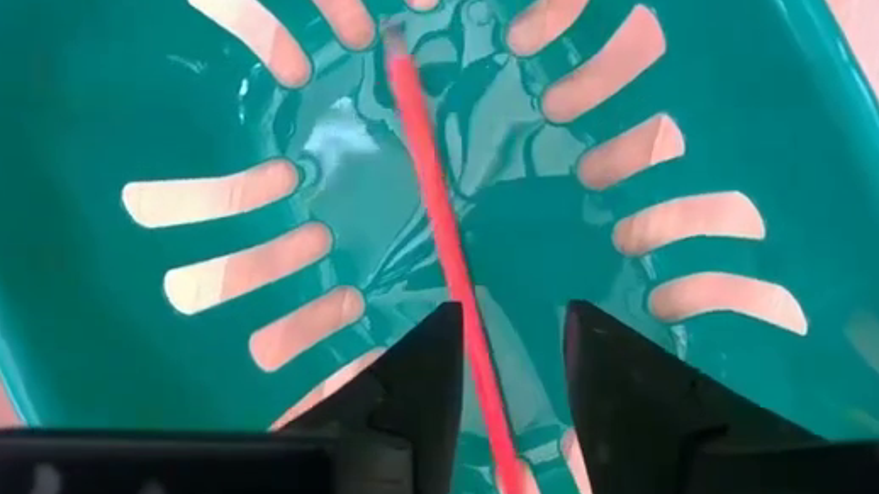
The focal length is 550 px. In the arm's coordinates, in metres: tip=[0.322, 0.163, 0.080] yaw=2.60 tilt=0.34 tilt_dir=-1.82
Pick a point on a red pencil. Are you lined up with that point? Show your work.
Red pencil: at (403, 73)
Where the gripper would land: (521, 278)
Error right in the image ≈ -0.041 m
Error up in the image ≈ 0.071 m
Image right, in the arm's axes = (cos(yaw), sin(yaw)) = (cos(2.60), sin(2.60)) = (-0.857, 0.516)
Image up, in the arm's axes = (-sin(yaw), cos(yaw)) = (-0.516, -0.857)
Move = error right × image right + error up × image up = -0.041 × (-0.857, 0.516) + 0.071 × (-0.516, -0.857) = (-0.001, -0.082) m
New position = tip + move = (0.322, 0.163) + (-0.001, -0.082) = (0.321, 0.081) m
Distance to move = √((-0.001)² + (-0.082)²) = 0.082 m
Lined up (within 0.02 m)? 0.082 ≥ 0.02, so no
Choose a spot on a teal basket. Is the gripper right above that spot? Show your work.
Teal basket: at (94, 90)
Where the gripper would land: (521, 278)
Error right in the image ≈ -0.115 m
Error up in the image ≈ 0.057 m
Image right, in the arm's axes = (cos(yaw), sin(yaw)) = (cos(2.60), sin(2.60)) = (-0.857, 0.516)
Image up, in the arm's axes = (-sin(yaw), cos(yaw)) = (-0.516, -0.857)
Move = error right × image right + error up × image up = -0.115 × (-0.857, 0.516) + 0.057 × (-0.516, -0.857) = (0.069, -0.108) m
New position = tip + move = (0.322, 0.163) + (0.069, -0.108) = (0.391, 0.055) m
Distance to move = √(0.069² + (-0.108)²) = 0.128 m
Lined up (within 0.02 m)? 0.128 ≥ 0.02, so no
